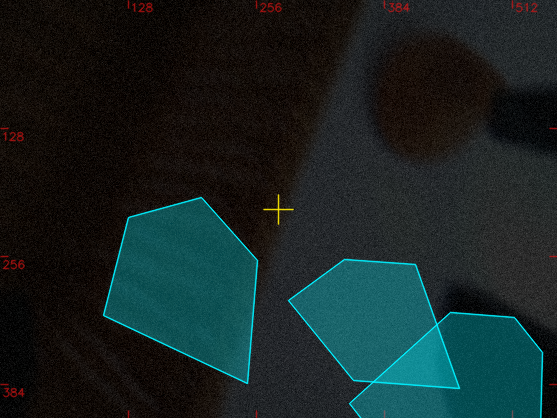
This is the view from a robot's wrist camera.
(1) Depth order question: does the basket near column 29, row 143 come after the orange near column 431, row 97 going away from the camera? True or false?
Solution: false
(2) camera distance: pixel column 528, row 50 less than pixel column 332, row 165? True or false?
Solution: false
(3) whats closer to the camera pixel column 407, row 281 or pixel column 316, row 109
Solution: That would be pixel column 316, row 109.
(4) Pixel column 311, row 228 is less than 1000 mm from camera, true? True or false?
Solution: true
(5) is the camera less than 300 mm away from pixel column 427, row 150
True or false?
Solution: false
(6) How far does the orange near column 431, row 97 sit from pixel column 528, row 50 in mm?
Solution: About 206 mm.
